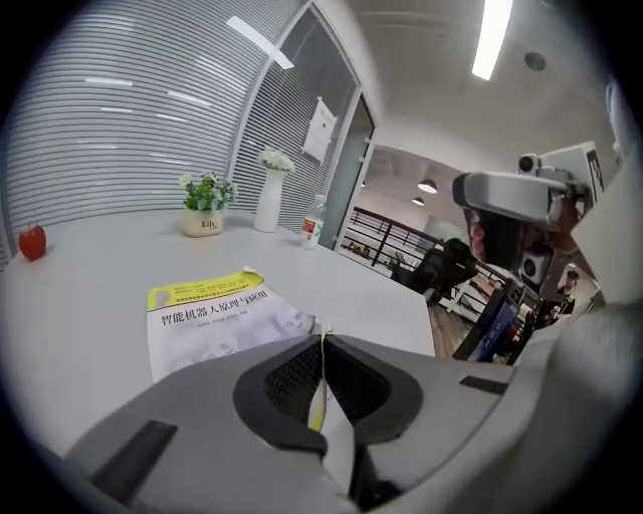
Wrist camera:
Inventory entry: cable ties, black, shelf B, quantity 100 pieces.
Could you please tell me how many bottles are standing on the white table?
One bottle.

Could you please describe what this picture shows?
A gripper holds the edge of a book or booklet with a yellow and white cover on a white table, with a red fruit-like object, a potted plant, a white vase of flowers and a bottle nearby, and another robotic device on the right.

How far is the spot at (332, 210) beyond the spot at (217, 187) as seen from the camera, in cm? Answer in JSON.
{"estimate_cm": 208.6}

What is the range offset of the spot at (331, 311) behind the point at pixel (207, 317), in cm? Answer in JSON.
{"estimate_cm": 10.7}

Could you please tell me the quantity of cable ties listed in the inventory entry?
100 pieces.

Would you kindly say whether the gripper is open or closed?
Mostly closed, gripping something thin.

